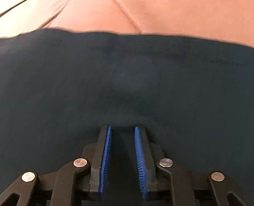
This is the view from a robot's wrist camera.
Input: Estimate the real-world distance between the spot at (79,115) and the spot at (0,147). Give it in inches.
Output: 3.7
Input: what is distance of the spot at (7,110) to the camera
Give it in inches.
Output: 6.0
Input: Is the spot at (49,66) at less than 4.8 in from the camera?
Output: Nope.
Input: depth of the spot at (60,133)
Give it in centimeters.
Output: 14.1
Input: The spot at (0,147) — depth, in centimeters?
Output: 14.1
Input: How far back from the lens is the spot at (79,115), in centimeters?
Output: 14.4
